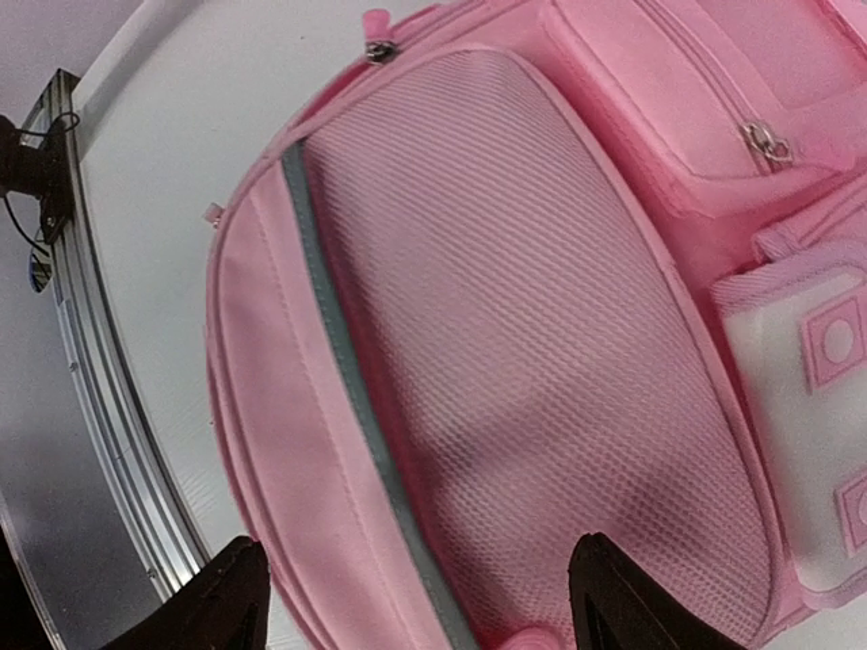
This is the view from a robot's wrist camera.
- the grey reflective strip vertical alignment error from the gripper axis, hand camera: 47 mm down
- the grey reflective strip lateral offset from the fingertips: 6 mm right
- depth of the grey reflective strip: 125 mm
